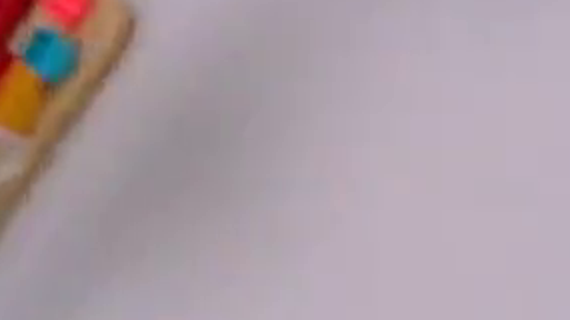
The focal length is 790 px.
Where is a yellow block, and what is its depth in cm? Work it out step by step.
Location: (15, 109)
Opposite edges: (3, 127), (35, 74)
Span in the image = √((35 − 3)² + (127 − 74)²) = 62 px
True span ≈ 4.8 cm
Depth = focal length × true span / span in the image = 790 × 4.8 / 62 = 61.2 cm
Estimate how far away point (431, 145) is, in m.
0.40
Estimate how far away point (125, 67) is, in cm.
58.9
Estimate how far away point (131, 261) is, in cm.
49.7
